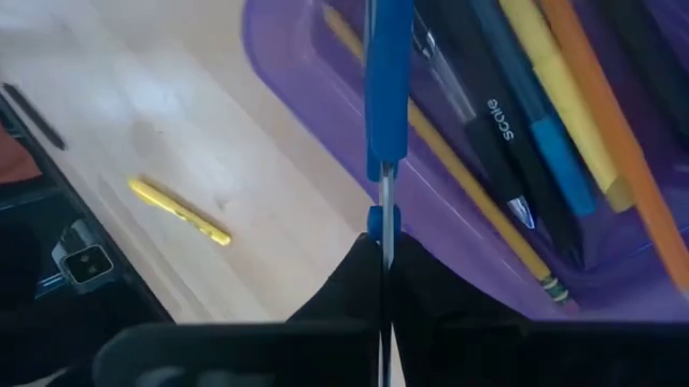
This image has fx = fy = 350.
Question: How long would a straight line from the blue scissors at (388, 86) to the box at (292, 65) be, in inches?
Answer: 5.6 inches.

Question: What distance is the box at (292, 65) from the camera at, in inches?
Answer: 8.1 inches.

Question: Tell me how far into the scene pixel (38, 149) sits, measured from the camera. Use inches.
Answer: 18.4 inches.

Question: I'd like the distance from the camera to pixel (43, 115). Use inches.
Answer: 16.6 inches.

